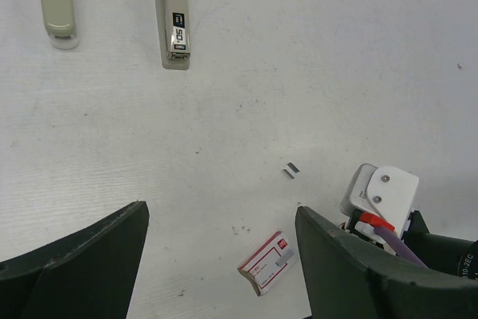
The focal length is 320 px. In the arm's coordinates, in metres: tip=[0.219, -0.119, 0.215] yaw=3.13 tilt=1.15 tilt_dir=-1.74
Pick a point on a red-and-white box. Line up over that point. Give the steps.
Red-and-white box: pixel (263, 267)
Going straight down, the gripper lands at: (161, 232)
Error right in the image: about 0.113 m
Error up in the image: about -0.035 m
Image right, in the arm's axes = (cos(yaw), sin(yaw)) = (cos(3.13), sin(3.13)) = (-1.000, 0.012)
Image up, in the arm's axes = (-sin(yaw), cos(yaw)) = (-0.012, -1.000)
Move = error right * image right + error up * image up = 0.113 * (-1.000, 0.012) + (-0.035) * (-0.012, -1.000) = (-0.113, 0.036) m
New position = tip + move = (0.219, -0.119) + (-0.113, 0.036) = (0.106, -0.083) m
Length of the move = sqrt((-0.113)^2 + 0.036^2) = 0.119 m
Lined up before the move (within 0.02 m)? 0.119 >= 0.02, so no
